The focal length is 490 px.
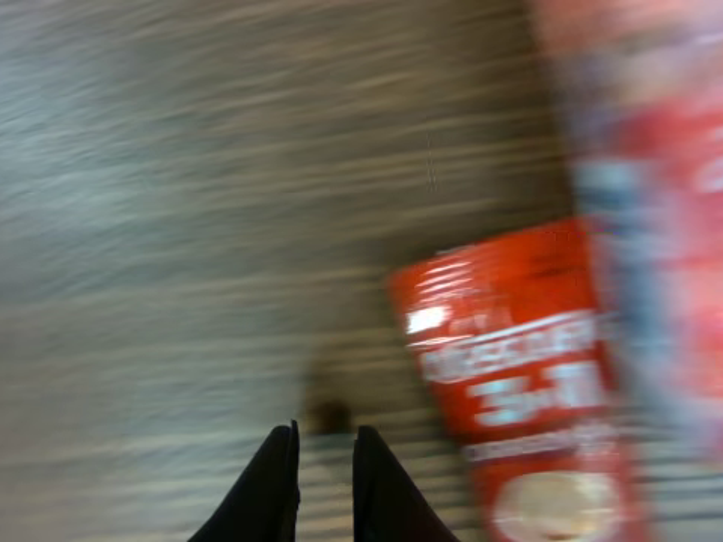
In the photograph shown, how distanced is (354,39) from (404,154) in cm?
2.1

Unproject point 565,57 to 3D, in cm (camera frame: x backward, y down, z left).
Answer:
(-8.3, -3.5, -3.3)

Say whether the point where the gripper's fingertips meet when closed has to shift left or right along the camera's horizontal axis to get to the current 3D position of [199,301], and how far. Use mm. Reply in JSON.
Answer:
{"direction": "left", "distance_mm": 26}

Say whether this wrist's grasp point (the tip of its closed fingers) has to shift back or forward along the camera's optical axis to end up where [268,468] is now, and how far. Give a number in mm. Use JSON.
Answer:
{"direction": "back", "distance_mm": 22}

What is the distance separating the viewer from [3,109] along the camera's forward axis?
0.293 feet

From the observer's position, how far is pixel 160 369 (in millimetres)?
102

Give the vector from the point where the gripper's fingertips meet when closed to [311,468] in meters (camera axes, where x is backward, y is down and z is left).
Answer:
(-0.011, 0.008, 0.004)

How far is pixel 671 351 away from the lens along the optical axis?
3.72 inches

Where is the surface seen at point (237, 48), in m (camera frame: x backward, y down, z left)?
(-0.085, -0.039, 0.022)

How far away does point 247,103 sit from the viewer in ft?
0.28

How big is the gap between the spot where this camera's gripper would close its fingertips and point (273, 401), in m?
0.01

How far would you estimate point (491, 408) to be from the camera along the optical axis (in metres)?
0.10

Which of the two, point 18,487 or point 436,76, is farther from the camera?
point 18,487

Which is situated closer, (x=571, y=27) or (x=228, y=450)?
(x=571, y=27)

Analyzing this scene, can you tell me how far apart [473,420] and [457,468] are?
0.01 m

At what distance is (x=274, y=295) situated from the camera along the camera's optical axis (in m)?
0.10

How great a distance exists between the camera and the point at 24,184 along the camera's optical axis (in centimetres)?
9.3

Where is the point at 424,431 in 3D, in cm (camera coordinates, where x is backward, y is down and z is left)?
(-10.2, 3.3, -1.3)

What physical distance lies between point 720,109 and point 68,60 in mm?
114

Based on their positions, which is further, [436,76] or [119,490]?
[119,490]

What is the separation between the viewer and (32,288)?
9.8 centimetres

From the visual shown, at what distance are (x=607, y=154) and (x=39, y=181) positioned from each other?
4.19 inches

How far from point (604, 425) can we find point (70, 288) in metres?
0.11

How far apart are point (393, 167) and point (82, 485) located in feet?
0.34

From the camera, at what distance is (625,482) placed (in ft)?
0.33

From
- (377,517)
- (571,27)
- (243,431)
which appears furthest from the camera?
(243,431)

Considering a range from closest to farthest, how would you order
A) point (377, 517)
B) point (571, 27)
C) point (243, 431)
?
point (377, 517) → point (571, 27) → point (243, 431)
